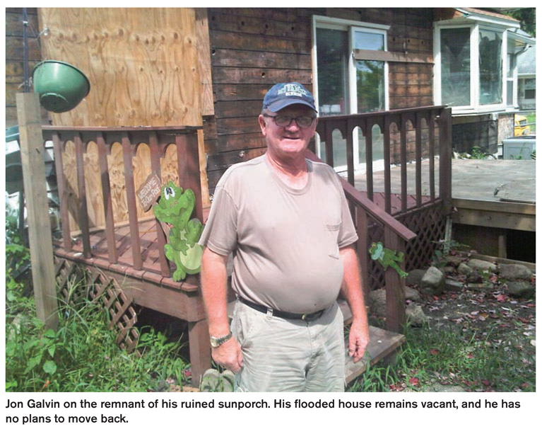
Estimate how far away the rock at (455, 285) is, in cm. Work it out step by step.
Edge pixels: (444, 284), (463, 286)
Physical size ≈ 15.5 cm
Size in pixels = √((463 - 444)² + (286 - 284)²) = 19 px
Focal length ≈ 580 px
Distance = focal length · physical size / size in pixels = 580 · 15.5 / 19 = 473.2 cm
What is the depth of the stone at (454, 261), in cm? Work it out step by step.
Edge pixels: (446, 260), (462, 260)
Physical size ≈ 15.0 cm
Size in pixels = 462 - 446 = 16 px
Distance = focal length · physical size / size in pixels = 580 · 15.0 / 16 = 543.8 cm
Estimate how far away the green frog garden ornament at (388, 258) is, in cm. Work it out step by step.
Edge pixels: (370, 255), (406, 272)
Physical size ≈ 23.5 cm
Size in pixels = √((406 - 370)² + (272 - 255)²) = 40 px
Distance = focal length · physical size / size in pixels = 580 · 23.5 / 40 = 340.8 cm
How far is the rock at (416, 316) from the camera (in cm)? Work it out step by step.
Edge pixels: (416, 303), (416, 326)
Physical size ≈ 15.2 cm
Size in pixels = 326 - 303 = 23 px
Distance = focal length · physical size / size in pixels = 580 · 15.2 / 23 = 383.3 cm
